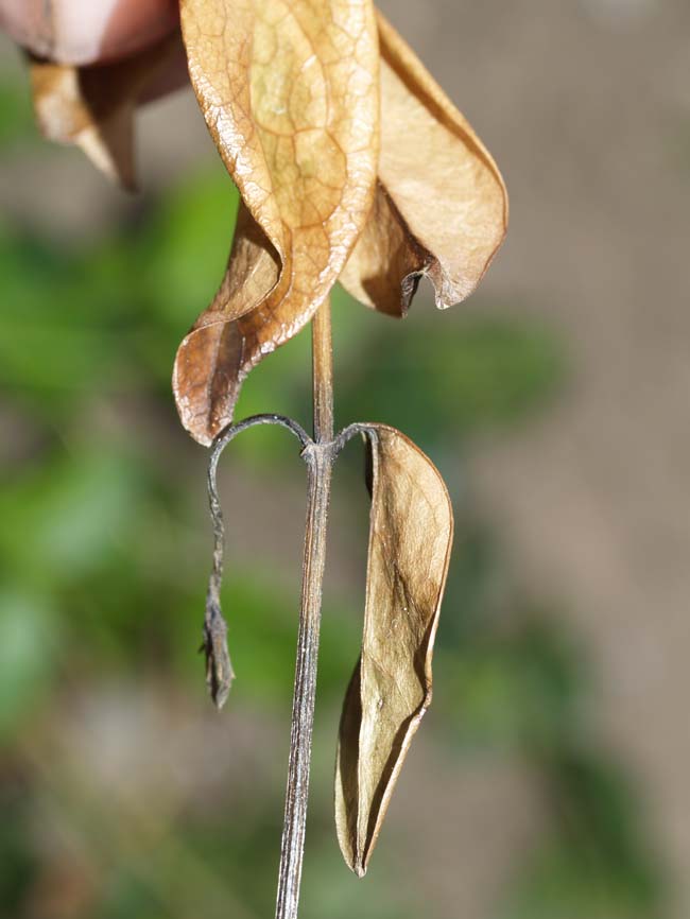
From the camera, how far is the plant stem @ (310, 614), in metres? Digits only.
0.147
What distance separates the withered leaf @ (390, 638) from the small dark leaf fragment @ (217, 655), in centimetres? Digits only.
1.7
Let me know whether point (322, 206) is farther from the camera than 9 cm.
Yes.
